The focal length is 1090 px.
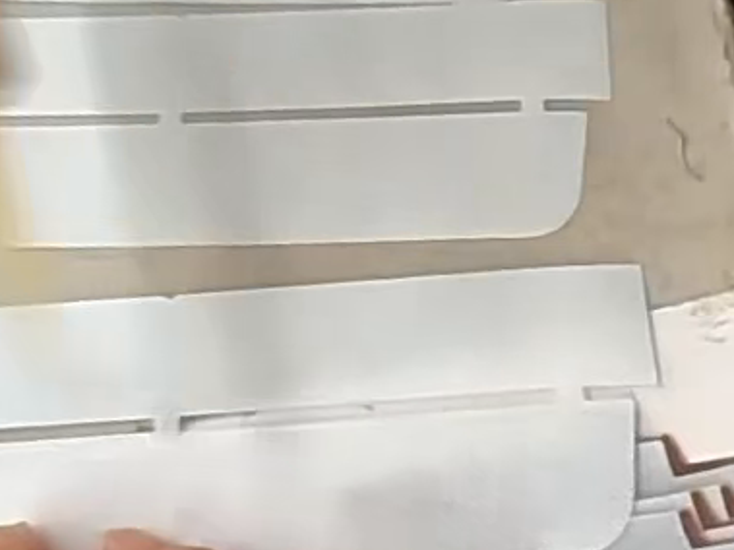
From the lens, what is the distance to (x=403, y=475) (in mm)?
249

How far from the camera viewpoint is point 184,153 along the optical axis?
29.1cm

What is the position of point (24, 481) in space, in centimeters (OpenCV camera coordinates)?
(-8.0, 4.8, 25.9)

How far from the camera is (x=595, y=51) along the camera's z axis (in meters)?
0.288

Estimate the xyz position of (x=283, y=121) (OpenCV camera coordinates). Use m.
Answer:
(-0.022, -0.041, 0.292)

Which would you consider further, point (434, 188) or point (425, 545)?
point (434, 188)

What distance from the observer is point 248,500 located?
0.253 meters

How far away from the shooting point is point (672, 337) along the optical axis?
0.258 metres

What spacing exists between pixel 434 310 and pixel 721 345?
6.9 centimetres

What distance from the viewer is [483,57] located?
29.2 cm

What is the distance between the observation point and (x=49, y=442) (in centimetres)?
26.2

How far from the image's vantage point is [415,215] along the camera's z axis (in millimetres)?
277

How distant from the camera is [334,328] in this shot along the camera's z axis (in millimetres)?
265

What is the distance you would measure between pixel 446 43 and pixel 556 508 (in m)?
0.128

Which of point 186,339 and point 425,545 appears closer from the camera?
point 425,545

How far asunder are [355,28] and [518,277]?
86mm

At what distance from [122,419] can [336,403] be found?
0.051 m

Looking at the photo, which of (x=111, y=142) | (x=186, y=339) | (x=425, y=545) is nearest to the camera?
(x=425, y=545)

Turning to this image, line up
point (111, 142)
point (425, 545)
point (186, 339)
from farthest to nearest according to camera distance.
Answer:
point (111, 142) → point (186, 339) → point (425, 545)

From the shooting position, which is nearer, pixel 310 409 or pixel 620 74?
pixel 310 409

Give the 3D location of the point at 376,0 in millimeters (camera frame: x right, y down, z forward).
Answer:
(3, -75, 302)

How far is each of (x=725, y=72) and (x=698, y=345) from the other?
0.240 feet

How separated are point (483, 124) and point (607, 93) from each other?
0.033 meters
